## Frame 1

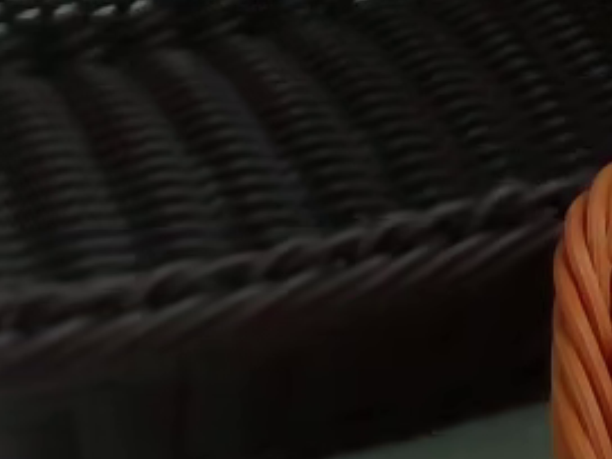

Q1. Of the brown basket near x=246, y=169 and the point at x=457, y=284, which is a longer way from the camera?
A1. The brown basket near x=246, y=169.

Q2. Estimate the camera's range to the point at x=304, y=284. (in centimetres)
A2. Approximately 27.0 cm.

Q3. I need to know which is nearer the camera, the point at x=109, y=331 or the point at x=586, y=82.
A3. The point at x=109, y=331.

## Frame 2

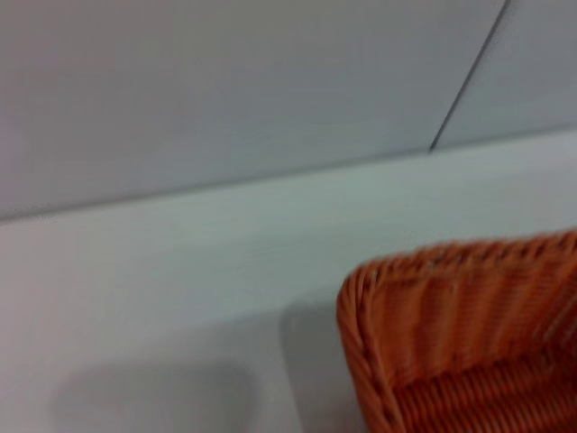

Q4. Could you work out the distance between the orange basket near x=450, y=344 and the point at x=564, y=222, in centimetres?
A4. Approximately 19.7 cm.

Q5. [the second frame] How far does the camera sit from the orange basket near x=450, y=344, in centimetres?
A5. Approximately 33.0 cm.

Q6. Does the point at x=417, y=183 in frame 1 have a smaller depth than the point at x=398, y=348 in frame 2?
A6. No.

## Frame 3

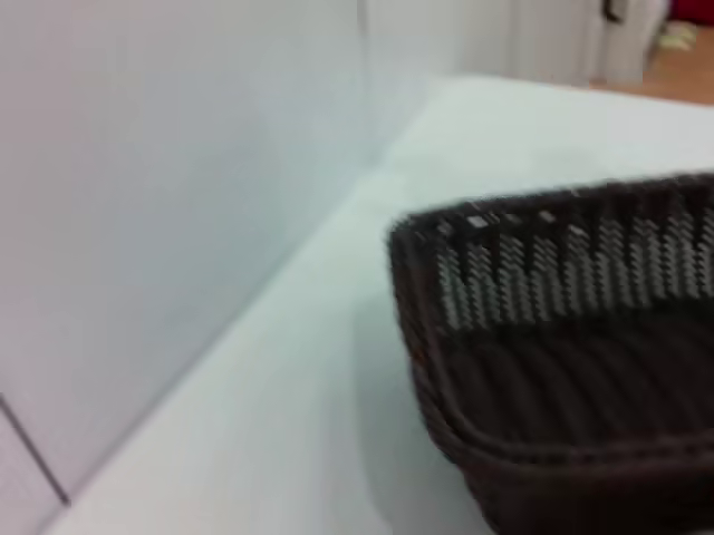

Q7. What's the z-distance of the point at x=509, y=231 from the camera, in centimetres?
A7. Approximately 48.0 cm.

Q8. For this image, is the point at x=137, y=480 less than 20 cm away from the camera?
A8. No.

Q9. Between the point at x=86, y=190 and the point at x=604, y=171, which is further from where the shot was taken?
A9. The point at x=604, y=171.

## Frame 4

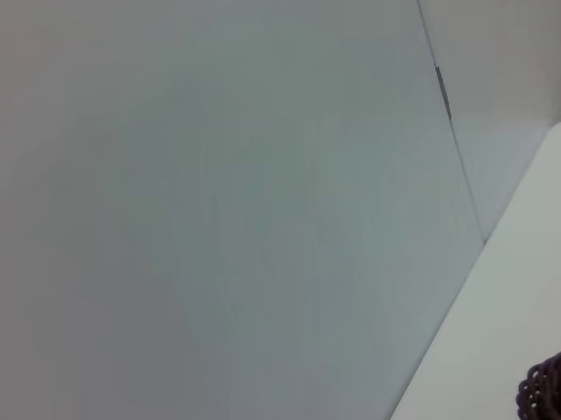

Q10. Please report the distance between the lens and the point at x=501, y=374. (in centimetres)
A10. Approximately 53.5 cm.

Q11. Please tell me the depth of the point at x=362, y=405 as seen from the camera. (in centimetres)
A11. Approximately 49.5 cm.

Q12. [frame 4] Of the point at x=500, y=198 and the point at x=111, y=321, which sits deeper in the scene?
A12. The point at x=500, y=198.

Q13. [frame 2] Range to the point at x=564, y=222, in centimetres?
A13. Approximately 45.7 cm.

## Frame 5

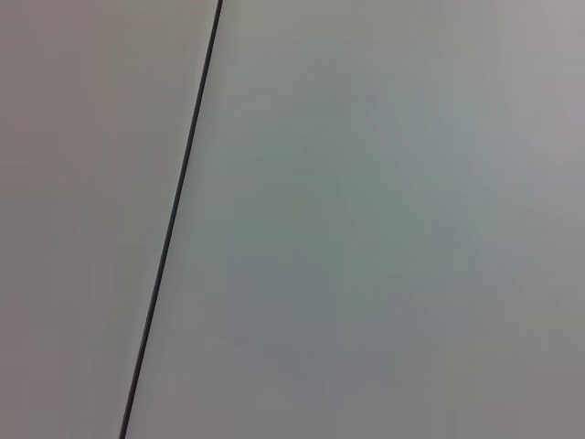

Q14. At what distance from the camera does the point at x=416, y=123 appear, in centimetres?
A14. Approximately 45.4 cm.

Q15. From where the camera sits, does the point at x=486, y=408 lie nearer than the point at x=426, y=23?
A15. Yes.

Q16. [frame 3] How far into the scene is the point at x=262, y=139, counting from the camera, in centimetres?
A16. Approximately 49.7 cm.

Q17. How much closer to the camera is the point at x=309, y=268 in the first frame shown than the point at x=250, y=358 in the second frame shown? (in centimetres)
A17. 6.6 cm.

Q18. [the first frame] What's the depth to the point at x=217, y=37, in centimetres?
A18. Approximately 45.4 cm.

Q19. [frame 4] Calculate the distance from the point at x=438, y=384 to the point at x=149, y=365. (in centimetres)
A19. Approximately 26.8 cm.

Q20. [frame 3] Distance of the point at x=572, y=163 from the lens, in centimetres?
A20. Approximately 70.1 cm.

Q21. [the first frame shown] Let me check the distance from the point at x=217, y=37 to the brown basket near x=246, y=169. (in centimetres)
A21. Approximately 6.3 cm.

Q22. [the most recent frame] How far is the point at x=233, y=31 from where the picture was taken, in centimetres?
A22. Approximately 46.6 cm.

